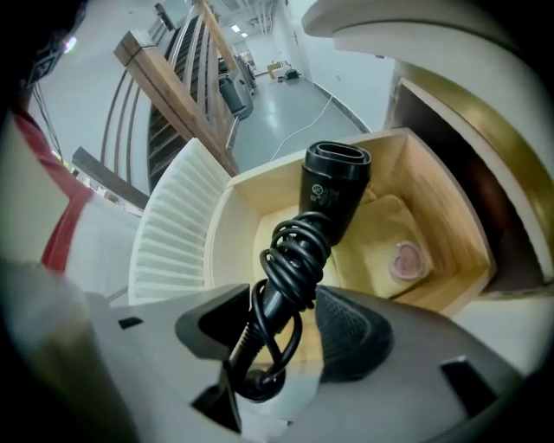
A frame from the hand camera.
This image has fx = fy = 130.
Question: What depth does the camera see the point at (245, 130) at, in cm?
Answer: 140.6 centimetres

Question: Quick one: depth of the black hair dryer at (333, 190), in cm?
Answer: 10.5 centimetres

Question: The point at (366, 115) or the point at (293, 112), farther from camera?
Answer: the point at (293, 112)

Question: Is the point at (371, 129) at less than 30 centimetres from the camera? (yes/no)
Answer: no

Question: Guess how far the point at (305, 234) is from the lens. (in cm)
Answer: 10.6 centimetres

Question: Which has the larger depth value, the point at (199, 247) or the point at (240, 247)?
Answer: the point at (240, 247)

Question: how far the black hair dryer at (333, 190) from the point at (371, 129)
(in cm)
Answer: 116.7 centimetres

